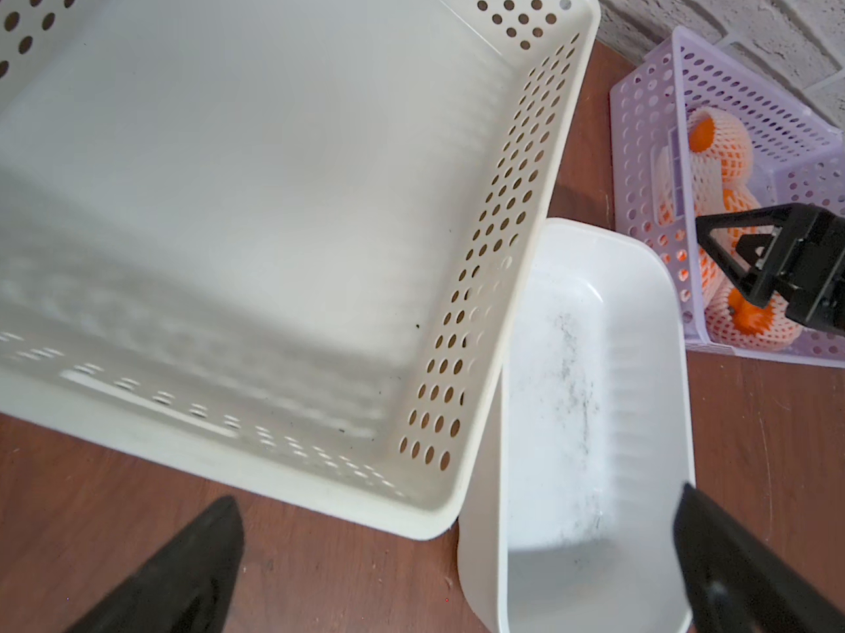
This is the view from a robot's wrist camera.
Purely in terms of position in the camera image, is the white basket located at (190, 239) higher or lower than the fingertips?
The white basket located at (190, 239) is higher in the camera image.

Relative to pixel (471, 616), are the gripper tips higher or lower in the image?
In the image, the gripper tips appear higher than pixel (471, 616).

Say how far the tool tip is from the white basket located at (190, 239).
Around 0.211 m to the white basket located at (190, 239).

